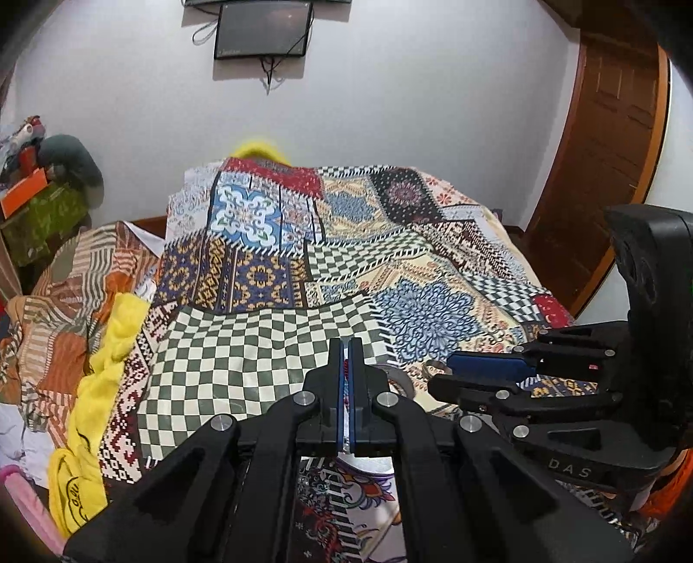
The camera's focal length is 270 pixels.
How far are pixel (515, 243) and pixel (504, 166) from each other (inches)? Roughly 26.9in
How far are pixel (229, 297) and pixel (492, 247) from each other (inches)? Roughly 21.9in
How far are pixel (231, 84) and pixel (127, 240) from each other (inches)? Roughly 31.7in
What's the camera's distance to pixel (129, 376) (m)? Roughly 0.210m
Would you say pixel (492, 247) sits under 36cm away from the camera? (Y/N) N
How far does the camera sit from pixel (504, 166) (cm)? Roughly 149.7cm
